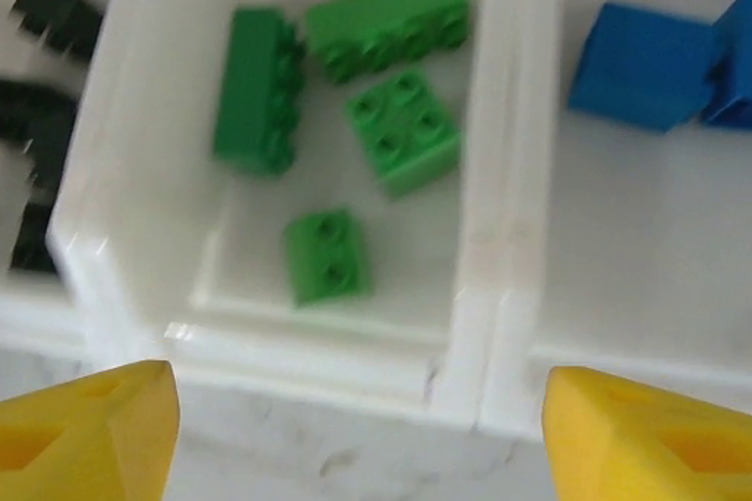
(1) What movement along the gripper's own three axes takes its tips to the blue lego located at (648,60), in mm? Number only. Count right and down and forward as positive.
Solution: [+100, -23, +130]
